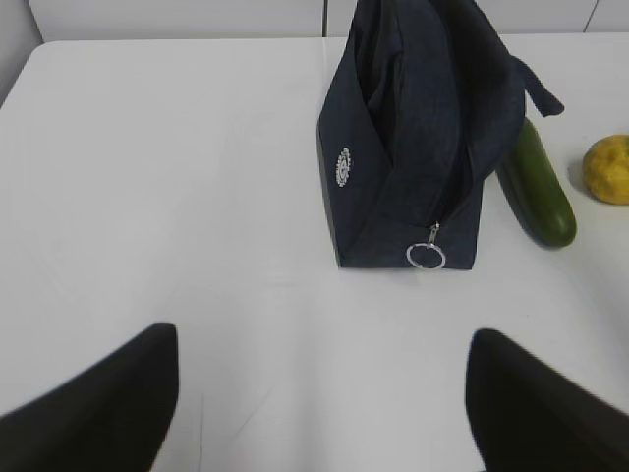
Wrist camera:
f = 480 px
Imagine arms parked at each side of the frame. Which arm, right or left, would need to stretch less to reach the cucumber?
right
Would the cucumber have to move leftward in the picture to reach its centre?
yes
